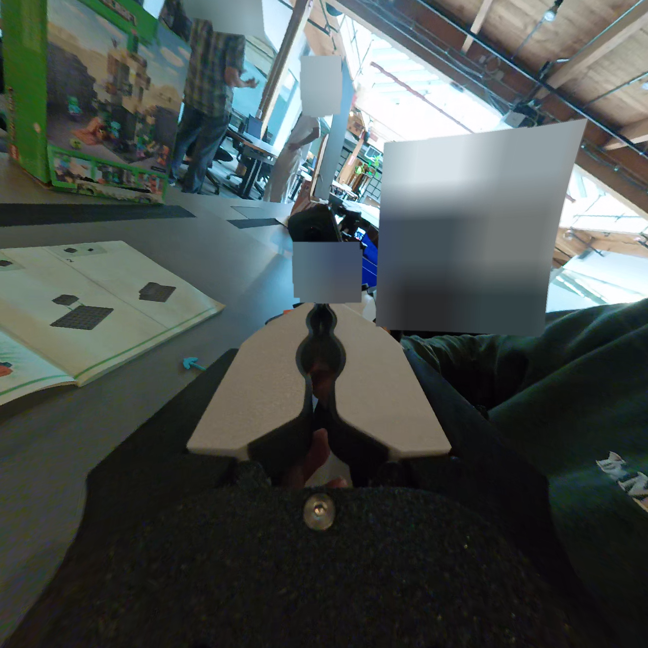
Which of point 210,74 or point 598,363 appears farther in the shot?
point 210,74

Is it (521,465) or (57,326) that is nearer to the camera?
(521,465)

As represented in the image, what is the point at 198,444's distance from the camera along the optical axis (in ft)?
0.21

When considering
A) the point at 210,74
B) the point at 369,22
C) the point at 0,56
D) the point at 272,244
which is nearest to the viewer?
the point at 272,244

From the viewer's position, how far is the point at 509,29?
3.27 metres

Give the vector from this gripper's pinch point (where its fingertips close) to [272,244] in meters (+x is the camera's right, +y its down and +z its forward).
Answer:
(-0.163, -0.245, 0.729)

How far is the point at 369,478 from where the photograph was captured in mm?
72

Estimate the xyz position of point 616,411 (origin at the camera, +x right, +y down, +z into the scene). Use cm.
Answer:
(24.7, 7.4, 23.0)

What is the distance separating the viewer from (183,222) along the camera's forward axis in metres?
0.55

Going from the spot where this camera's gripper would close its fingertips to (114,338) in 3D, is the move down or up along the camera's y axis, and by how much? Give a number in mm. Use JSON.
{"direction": "down", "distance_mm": 23}

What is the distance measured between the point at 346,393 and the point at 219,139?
10.727ft

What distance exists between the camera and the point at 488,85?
12.484ft

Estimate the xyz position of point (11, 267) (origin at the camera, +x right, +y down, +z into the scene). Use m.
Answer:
(-0.299, -0.054, 0.260)

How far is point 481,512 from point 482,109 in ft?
19.62

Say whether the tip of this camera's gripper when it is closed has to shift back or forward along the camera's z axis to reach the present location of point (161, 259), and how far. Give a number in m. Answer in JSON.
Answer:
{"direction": "forward", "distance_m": 0.263}

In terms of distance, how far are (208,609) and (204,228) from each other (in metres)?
0.65

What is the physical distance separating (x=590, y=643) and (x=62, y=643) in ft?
0.24

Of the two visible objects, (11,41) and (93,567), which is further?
(11,41)

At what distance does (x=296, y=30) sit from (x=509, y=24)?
296.5cm

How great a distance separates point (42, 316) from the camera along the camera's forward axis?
23.7 centimetres

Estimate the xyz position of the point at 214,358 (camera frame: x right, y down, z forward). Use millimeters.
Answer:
(-124, 39, 307)

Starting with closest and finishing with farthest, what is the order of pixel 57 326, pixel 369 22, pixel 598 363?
pixel 57 326 < pixel 598 363 < pixel 369 22

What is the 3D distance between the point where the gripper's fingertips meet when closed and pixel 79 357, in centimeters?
22.0

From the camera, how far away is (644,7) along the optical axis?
2.28 m

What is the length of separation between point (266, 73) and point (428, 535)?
6.74 meters

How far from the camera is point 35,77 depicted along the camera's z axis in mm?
343

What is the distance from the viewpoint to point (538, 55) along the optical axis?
335.5 cm
